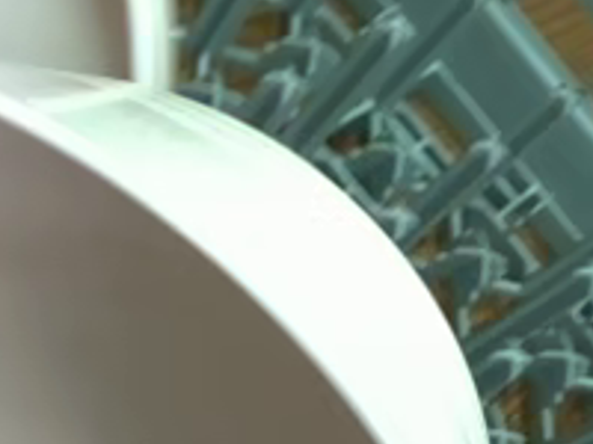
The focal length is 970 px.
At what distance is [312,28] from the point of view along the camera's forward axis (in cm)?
40.5

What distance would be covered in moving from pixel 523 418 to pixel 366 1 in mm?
190

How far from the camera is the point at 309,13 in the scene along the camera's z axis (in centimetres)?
40.3

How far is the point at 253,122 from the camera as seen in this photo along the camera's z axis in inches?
14.50

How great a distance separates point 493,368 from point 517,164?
0.349 feet

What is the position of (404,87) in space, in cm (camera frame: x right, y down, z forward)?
(4.5, -5.5, 39.7)

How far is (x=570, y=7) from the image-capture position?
38.0 centimetres

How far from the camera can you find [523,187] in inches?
16.35

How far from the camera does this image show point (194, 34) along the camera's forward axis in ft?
1.237

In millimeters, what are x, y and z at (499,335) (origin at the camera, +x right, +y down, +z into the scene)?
(74, 41, 342)

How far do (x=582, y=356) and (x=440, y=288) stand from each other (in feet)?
0.204

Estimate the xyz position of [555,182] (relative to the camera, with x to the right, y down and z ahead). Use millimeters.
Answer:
(113, -18, 410)

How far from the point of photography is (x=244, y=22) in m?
0.387

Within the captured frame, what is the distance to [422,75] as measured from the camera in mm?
390

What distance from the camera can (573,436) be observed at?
1.144 feet
